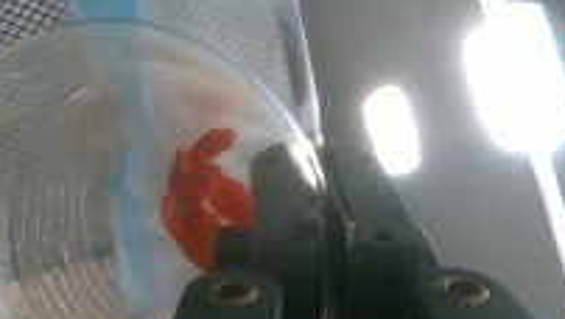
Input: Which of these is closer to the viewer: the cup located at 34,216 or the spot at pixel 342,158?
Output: spot at pixel 342,158
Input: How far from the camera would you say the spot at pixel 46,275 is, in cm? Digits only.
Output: 15.8
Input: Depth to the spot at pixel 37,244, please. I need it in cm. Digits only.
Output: 15.6
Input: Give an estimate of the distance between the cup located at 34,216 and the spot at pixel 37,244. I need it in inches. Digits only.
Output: 0.3
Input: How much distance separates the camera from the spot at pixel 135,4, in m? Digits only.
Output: 0.170
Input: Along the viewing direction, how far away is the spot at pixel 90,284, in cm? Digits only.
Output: 16.2
